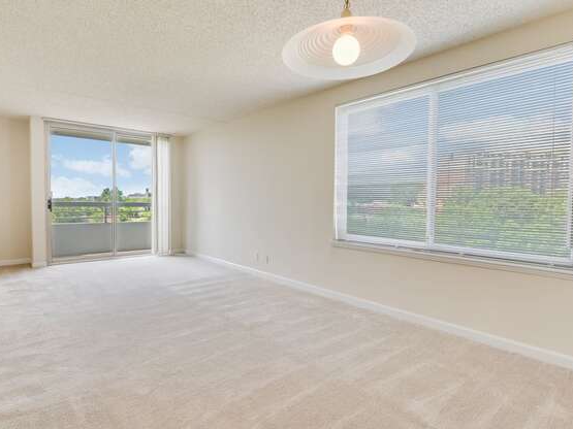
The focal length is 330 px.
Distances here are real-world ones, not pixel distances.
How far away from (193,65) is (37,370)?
2849 mm

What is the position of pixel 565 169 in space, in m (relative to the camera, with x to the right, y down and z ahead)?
(1.98, -0.32, 2.35)

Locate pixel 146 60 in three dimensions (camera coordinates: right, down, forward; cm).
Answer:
(-135, -148, 309)

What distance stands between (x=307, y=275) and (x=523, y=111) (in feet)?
9.13

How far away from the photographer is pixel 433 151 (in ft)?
10.0

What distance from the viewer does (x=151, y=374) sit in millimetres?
2134

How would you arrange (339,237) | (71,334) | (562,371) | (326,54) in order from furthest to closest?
(339,237)
(71,334)
(562,371)
(326,54)

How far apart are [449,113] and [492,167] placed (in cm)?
62

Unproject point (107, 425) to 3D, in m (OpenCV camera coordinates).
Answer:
(-0.91, 1.08, 1.64)

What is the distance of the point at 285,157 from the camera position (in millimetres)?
4473

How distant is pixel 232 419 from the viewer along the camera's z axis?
172 cm

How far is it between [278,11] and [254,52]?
661 mm

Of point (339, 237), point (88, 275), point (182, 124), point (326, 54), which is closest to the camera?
point (326, 54)

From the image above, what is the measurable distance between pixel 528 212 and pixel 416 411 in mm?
1734

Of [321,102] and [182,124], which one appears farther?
[182,124]

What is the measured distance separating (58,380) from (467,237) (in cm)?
326

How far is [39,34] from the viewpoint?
260 centimetres

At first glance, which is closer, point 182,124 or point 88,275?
point 88,275

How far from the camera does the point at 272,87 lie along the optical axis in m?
3.84

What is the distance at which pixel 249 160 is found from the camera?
202 inches

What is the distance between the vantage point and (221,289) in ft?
13.8

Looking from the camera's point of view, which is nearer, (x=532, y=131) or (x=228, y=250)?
(x=532, y=131)

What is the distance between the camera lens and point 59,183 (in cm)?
567
